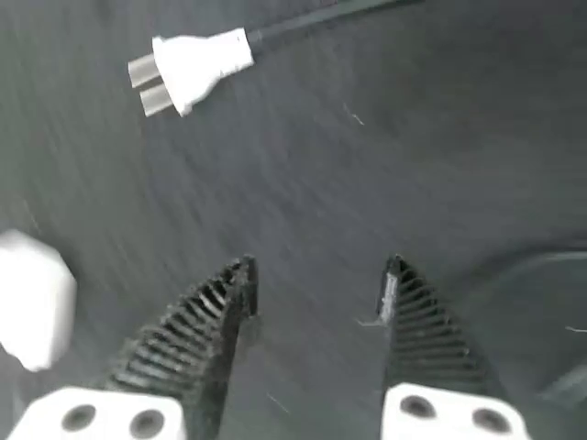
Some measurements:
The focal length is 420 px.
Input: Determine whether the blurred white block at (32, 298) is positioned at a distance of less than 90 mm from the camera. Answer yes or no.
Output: No
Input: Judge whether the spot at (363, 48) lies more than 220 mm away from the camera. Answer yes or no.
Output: No
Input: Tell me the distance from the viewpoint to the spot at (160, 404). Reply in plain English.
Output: The spot at (160, 404) is at a depth of 75 mm.
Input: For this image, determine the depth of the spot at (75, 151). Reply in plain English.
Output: Measured from the camera, the spot at (75, 151) is 205 mm away.
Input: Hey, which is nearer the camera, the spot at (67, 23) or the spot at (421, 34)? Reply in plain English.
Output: The spot at (67, 23) and the spot at (421, 34) differ in depth, and the closer of them is the spot at (421, 34).
